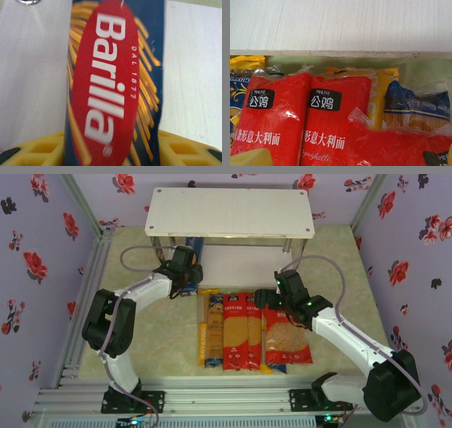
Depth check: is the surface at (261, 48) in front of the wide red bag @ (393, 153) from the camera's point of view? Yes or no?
no
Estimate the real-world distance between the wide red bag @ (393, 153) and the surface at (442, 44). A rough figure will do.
4 in
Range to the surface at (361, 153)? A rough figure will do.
6 in
